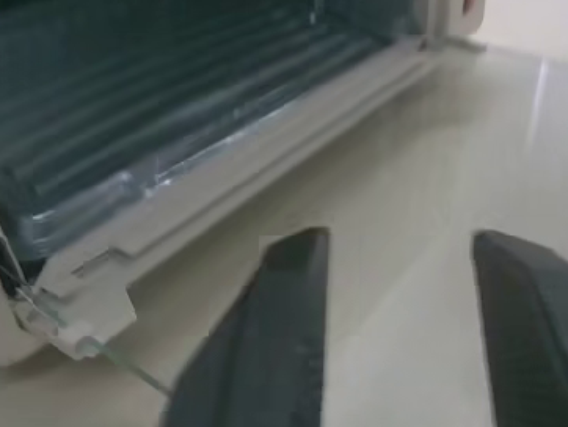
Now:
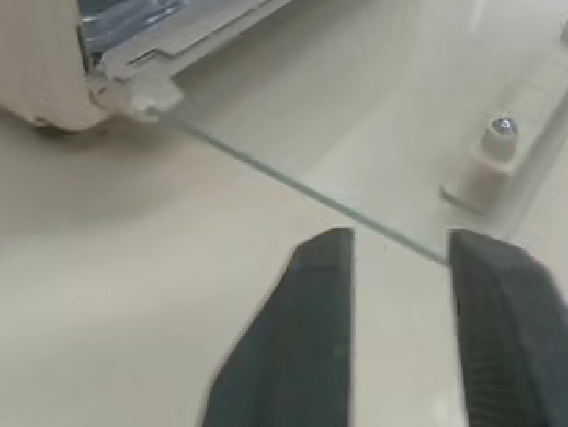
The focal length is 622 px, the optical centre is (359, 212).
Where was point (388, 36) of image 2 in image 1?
[422, 186]
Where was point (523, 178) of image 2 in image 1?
out of view
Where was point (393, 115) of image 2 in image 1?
[427, 288]
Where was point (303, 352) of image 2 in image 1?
on the gripper
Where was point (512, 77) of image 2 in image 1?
out of view
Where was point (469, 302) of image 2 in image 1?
on the gripper
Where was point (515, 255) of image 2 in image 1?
on the gripper
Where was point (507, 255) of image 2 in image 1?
on the gripper
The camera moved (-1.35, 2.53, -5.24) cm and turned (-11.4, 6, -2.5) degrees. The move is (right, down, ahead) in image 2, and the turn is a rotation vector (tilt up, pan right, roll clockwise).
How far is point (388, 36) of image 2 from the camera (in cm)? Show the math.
Same point in image 1: (422, 186)
Lens distortion: small
With the camera's turn undone = (422, 186) rotated by (11.4, -6, 2.5) degrees = (361, 61)
Parallax in x = 361 - 388 = -27 px
Pixels from centre = 361 - 359 = 2 px
Depth = (focal length * move right - pixels from centre * move ahead) / parallax = (622 * (-1.35) - 2 * (-5.24)) / (-27) = (-839.7 - (-10.48)) / (-27) = -829.22 / (-27) = 30.7 cm
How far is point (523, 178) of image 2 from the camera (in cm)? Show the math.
Same point in image 1: out of view, so can't triangulate
Depth: about 23.8 cm
